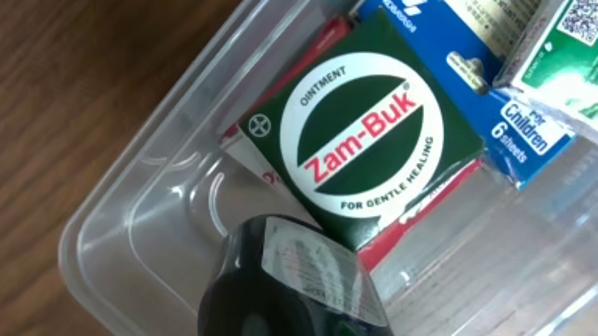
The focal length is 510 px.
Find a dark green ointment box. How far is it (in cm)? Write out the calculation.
Pixel: (362, 134)
Edge pixels: (297, 195), (436, 83)
Span in pixels = √((436 - 297)² + (195 - 83)²) = 179 px
Physical span ≈ 6.0 cm
Depth = focal length × physical span / span in pixels = 510 × 6.0 / 179 = 17.1 cm
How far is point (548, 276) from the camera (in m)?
0.249
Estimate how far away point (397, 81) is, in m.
0.169
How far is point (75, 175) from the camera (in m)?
0.253
